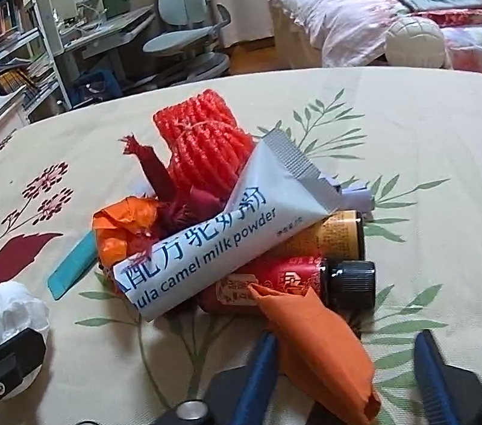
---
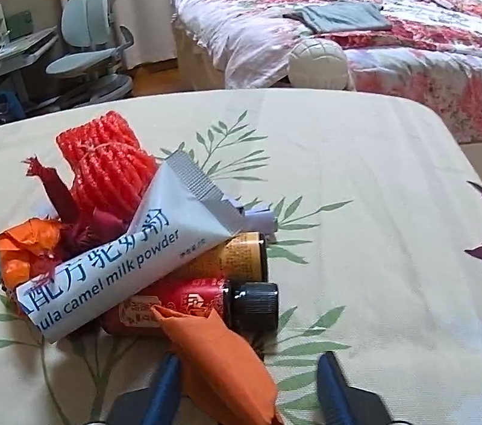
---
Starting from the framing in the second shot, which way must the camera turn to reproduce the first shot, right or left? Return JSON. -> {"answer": "left"}
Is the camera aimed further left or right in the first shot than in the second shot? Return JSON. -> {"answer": "left"}
